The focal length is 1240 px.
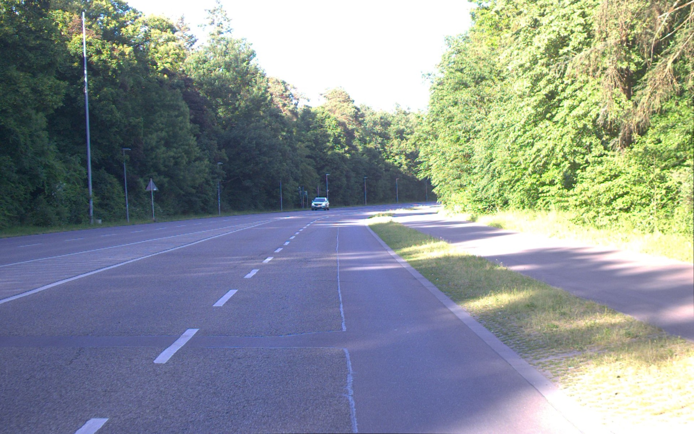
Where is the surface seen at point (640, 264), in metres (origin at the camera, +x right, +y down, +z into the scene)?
(6.15, 1.08, 25.74)

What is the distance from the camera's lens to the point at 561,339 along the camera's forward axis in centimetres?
1331

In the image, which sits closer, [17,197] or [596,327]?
[596,327]

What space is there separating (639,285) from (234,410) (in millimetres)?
12753

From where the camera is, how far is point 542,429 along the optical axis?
8441mm

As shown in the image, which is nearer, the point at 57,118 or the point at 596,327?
the point at 596,327

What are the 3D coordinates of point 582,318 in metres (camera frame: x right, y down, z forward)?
(2.95, 1.30, 15.37)

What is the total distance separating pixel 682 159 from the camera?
3515 centimetres

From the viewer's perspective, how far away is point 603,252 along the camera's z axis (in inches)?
1215

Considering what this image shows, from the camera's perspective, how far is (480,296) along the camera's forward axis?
762 inches

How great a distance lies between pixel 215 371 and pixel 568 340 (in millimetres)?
4200

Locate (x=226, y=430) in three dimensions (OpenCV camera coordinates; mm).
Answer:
(-785, 1436, 8211)

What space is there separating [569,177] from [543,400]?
36.4 meters

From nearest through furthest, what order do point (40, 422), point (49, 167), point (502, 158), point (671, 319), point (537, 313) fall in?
point (40, 422)
point (671, 319)
point (537, 313)
point (502, 158)
point (49, 167)

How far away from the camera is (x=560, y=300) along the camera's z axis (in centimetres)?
1746

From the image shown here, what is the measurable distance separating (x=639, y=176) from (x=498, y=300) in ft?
59.0

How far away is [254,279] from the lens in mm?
22864

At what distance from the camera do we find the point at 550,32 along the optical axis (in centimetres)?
4550

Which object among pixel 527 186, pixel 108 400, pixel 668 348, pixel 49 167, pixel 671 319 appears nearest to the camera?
pixel 108 400

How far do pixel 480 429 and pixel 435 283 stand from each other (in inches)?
551

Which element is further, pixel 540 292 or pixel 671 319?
pixel 540 292

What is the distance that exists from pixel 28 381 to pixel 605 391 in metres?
4.76

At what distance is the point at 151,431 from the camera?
822 cm
